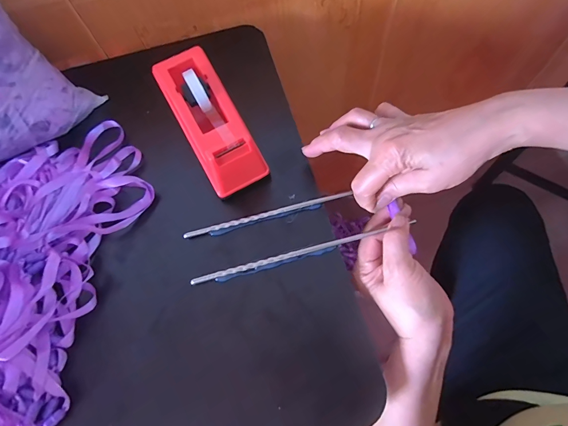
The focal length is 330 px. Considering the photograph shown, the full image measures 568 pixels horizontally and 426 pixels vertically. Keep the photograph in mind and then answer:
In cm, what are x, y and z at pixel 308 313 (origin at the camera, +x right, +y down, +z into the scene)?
(2.3, 9.1, 29.5)

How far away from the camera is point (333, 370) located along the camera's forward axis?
279 millimetres

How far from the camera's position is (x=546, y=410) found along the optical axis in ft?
0.91

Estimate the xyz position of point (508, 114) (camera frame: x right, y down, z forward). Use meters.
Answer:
(0.165, -0.073, 0.240)

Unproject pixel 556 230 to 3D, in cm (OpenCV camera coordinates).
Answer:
(96.9, 6.2, 115.8)

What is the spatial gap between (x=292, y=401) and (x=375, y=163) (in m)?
0.21

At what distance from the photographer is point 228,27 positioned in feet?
1.61

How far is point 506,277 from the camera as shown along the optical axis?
542 mm

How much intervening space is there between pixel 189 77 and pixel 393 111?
200 mm

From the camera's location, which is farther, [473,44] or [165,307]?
[473,44]

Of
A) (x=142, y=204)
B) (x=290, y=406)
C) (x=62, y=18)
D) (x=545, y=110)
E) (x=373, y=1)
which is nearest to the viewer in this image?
(x=545, y=110)

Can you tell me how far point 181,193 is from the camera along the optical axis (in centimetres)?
38.2

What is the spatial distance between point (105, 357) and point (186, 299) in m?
0.09

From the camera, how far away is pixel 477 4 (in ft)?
2.02

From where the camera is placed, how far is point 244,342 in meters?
0.28

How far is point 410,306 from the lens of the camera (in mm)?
272

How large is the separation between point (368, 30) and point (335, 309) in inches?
20.07

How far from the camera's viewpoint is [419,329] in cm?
27.1

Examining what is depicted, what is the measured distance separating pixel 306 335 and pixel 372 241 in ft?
0.35

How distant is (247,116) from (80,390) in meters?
0.32

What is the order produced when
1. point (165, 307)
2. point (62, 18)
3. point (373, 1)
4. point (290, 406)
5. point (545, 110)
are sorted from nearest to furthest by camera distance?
point (545, 110) < point (290, 406) < point (165, 307) < point (62, 18) < point (373, 1)

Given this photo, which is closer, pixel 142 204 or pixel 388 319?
pixel 388 319

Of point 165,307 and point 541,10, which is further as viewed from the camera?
point 541,10
